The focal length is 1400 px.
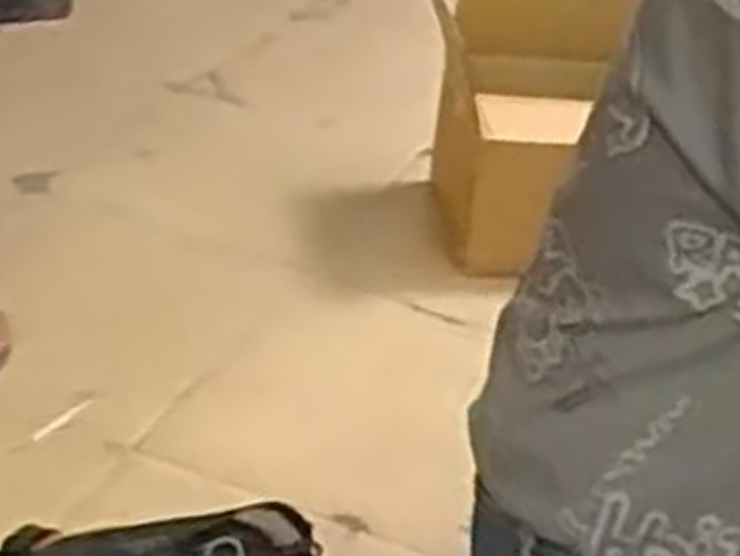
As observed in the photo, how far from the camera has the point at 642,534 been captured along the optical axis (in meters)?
0.795

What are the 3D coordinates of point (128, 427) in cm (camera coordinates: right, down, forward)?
(-31.5, 19.6, 188.7)

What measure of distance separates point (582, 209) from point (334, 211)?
1.869 m

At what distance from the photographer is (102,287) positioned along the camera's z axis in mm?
2118

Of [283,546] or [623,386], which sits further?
[283,546]

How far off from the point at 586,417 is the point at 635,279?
9.4 cm

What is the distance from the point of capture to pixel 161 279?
213.3 cm

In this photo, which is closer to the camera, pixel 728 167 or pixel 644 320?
pixel 728 167

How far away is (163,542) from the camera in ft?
4.185

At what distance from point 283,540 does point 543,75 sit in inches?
51.30

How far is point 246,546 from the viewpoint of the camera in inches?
50.51

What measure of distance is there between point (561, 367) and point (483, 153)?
1.682 metres

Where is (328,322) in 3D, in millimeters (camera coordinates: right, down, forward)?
(-60, 65, 2090)

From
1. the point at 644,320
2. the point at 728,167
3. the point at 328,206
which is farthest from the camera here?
the point at 328,206

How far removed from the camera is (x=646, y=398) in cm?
80.1

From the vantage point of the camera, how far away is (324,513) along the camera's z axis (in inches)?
70.73

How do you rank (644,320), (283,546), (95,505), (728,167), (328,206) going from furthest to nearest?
1. (328,206)
2. (95,505)
3. (283,546)
4. (644,320)
5. (728,167)

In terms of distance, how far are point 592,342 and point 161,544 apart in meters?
0.591

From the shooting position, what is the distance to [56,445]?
1.847 meters

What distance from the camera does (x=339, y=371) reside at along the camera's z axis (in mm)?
1982

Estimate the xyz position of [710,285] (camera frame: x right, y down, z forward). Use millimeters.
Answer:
(184, 4, 747)

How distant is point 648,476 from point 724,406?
59mm

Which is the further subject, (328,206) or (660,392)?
(328,206)
